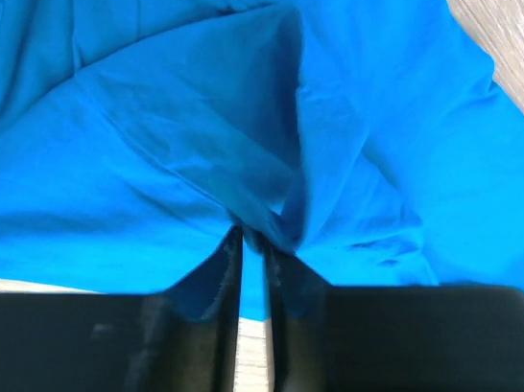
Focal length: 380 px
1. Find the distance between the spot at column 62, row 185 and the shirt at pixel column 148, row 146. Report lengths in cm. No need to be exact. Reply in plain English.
Measured in 3D, the distance from the spot at column 62, row 185 to the shirt at pixel column 148, row 146 is 4 centimetres.
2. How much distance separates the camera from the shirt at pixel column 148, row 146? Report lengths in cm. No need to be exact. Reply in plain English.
The depth of the shirt at pixel column 148, row 146 is 15 centimetres.
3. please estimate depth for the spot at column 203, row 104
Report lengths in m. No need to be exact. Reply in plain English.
Looking through the camera, the spot at column 203, row 104 is about 0.15 metres away.
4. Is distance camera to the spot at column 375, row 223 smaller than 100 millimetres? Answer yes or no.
No
